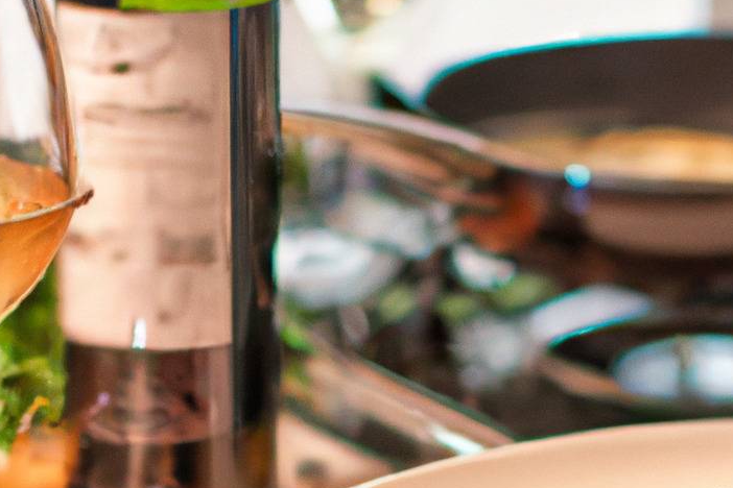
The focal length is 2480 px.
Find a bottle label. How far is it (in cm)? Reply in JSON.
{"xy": [150, 180], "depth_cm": 79.7}
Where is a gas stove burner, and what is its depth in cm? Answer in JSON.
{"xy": [713, 362], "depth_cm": 100.9}
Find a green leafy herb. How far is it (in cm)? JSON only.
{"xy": [13, 374], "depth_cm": 84.3}
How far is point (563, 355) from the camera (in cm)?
101.8
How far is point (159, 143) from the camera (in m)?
0.792
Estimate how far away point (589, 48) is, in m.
1.165
